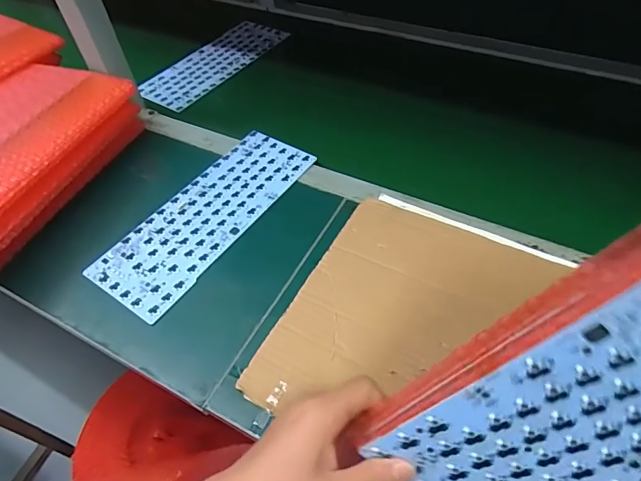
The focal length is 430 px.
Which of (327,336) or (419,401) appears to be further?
(327,336)

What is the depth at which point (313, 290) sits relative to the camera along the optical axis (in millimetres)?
473

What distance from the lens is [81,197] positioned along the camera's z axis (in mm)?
598

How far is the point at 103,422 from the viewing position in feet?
3.132

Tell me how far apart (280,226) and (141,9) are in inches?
33.71

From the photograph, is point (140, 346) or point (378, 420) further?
point (140, 346)

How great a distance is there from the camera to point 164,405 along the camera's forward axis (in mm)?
929

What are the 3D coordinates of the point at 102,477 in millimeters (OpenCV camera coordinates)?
(-450, 487, 890)

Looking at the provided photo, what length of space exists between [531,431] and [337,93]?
76.0 cm

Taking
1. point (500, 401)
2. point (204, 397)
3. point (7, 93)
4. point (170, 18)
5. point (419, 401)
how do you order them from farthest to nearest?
point (170, 18)
point (7, 93)
point (204, 397)
point (419, 401)
point (500, 401)

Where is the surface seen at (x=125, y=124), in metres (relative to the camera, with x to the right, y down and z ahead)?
(-0.282, -0.168, 0.625)

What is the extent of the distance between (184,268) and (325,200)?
197 mm

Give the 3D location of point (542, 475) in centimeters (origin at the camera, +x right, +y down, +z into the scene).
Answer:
(13.7, 14.5, 26.7)

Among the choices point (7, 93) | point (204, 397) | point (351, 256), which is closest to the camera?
point (204, 397)

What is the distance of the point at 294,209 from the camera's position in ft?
1.830

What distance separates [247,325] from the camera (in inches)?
17.85

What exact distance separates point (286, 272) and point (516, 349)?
0.975 feet

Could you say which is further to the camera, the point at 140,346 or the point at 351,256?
the point at 351,256

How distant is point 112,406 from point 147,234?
62.0 centimetres

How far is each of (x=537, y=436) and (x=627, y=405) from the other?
0.051m

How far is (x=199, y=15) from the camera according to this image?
1.122m

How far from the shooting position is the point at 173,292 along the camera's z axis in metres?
0.484

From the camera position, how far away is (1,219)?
0.481m
